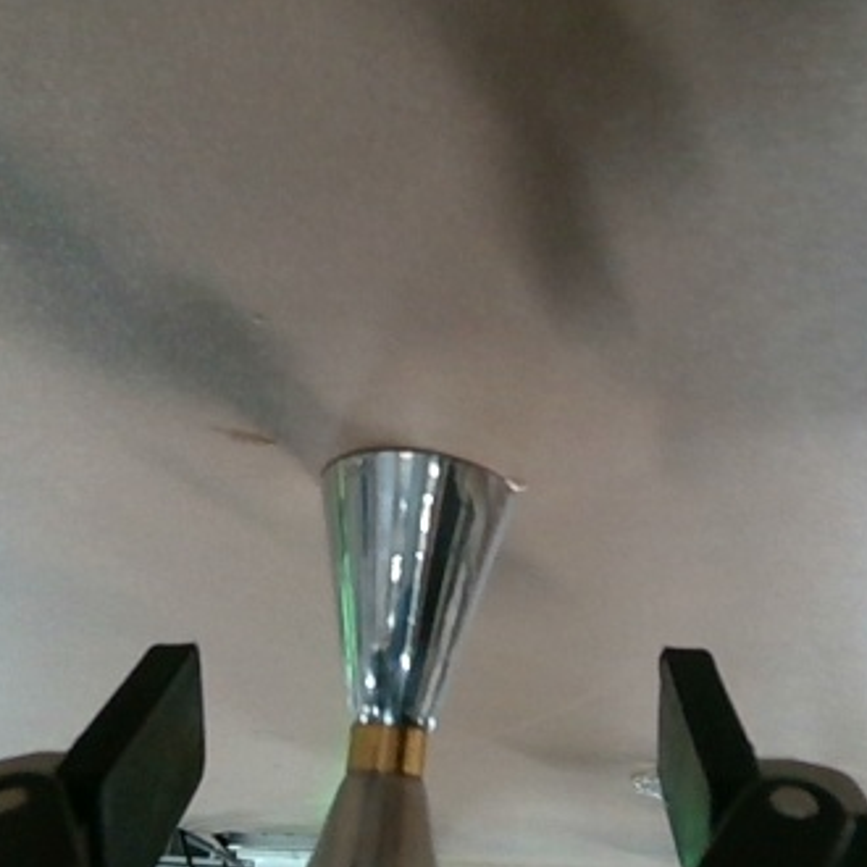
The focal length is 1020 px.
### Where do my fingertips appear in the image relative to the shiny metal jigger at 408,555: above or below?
below

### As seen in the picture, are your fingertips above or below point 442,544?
below

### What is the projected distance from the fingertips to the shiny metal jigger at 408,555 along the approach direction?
37 millimeters

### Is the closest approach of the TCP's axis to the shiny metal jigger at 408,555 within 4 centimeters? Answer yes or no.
yes

